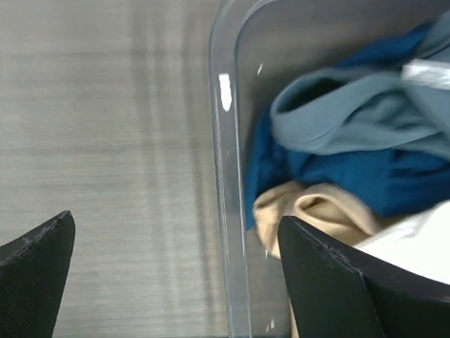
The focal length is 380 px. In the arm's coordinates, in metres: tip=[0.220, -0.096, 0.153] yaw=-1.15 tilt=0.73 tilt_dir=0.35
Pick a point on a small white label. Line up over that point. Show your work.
Small white label: pixel (439, 75)
Spot straight below the gripper: (170, 174)
Offset right in the picture ≈ 0.143 m
Offset up in the picture ≈ 0.064 m
Picture right, in the arm's axes = (cos(yaw), sin(yaw)) = (cos(-1.15), sin(-1.15)) = (0.408, -0.913)
Picture up, in the arm's axes = (-sin(yaw), cos(yaw)) = (0.913, 0.408)
Move = offset right × picture right + offset up × picture up = 0.143 × (0.408, -0.913) + 0.064 × (0.913, 0.408) = (0.117, -0.104) m
Target = tip + move = (0.220, -0.096) + (0.117, -0.104) = (0.337, -0.200) m
Length of the move = √(0.117² + (-0.104)²) = 0.157 m
Lined up before the move (within 0.02 m)? 0.157 ≥ 0.02, so no
